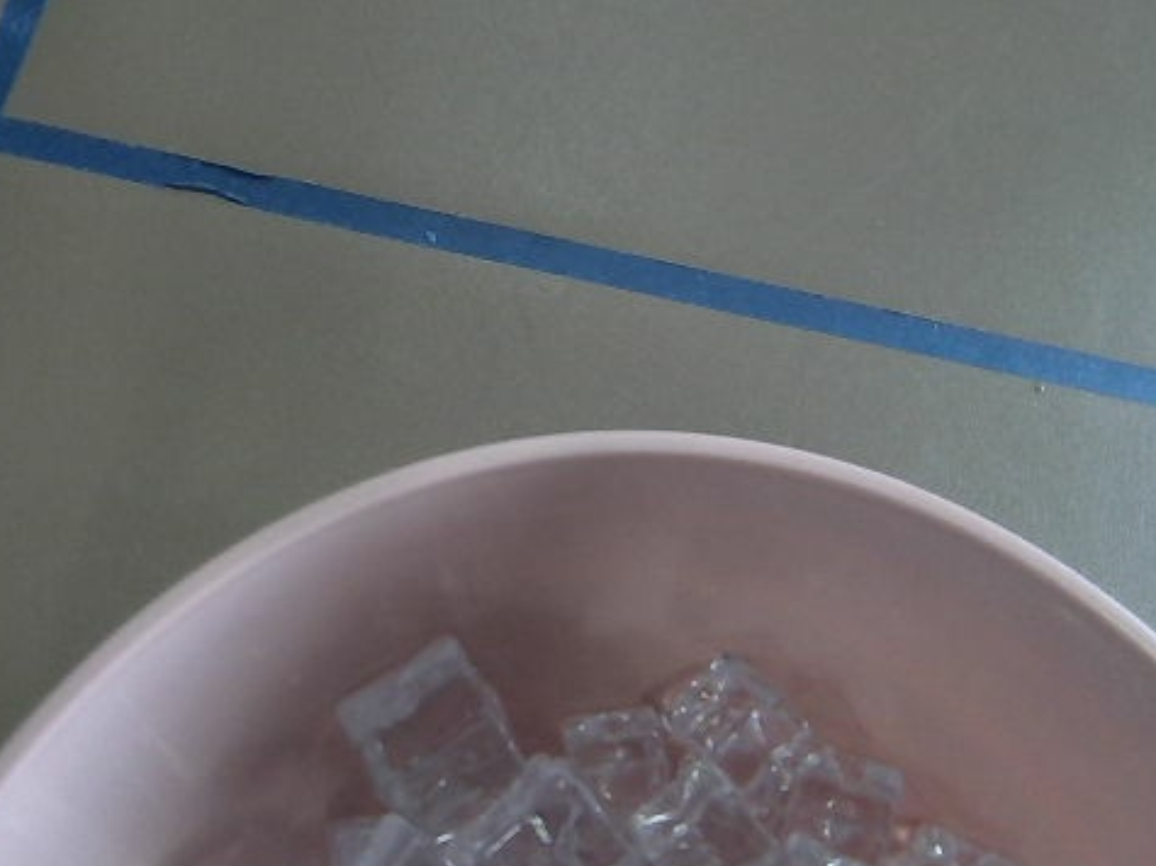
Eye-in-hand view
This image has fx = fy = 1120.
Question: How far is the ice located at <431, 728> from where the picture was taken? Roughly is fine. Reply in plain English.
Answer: 197 mm or so.

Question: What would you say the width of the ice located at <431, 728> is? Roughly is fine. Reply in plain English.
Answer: 26 mm, roughly.

